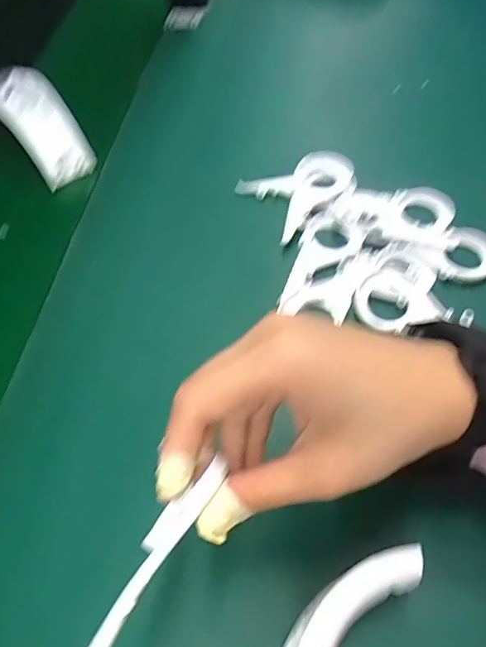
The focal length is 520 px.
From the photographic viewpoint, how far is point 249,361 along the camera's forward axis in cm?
20.1

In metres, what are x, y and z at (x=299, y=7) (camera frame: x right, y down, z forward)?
(0.076, -0.419, 0.715)

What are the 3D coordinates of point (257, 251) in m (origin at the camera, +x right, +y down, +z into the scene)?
(0.012, -0.055, 0.405)

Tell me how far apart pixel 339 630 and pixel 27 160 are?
44.4 centimetres

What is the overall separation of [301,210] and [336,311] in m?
0.101

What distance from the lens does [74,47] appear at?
64.9 cm

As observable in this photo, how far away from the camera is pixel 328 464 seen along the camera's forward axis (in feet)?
0.665

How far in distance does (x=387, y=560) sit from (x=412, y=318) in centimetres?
17.1

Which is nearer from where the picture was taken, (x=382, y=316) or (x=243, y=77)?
(x=382, y=316)

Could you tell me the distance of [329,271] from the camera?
386 millimetres

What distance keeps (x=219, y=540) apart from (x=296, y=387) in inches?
2.95

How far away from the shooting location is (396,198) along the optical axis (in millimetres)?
432

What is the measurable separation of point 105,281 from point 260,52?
1.599 feet

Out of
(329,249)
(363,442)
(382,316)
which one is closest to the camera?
(363,442)

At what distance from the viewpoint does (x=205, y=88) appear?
696 mm

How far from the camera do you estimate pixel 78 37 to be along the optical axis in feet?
2.121

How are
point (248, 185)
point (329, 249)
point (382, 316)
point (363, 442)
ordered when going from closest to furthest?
point (363, 442), point (382, 316), point (329, 249), point (248, 185)

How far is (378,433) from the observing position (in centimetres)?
20.1

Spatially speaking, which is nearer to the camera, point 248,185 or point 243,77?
point 248,185

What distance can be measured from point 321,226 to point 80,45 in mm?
429

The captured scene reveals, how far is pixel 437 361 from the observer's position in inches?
8.62

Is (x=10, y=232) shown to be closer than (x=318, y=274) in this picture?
No

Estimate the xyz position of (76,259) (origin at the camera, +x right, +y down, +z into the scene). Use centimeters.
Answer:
(-12.9, -4.9, 41.4)
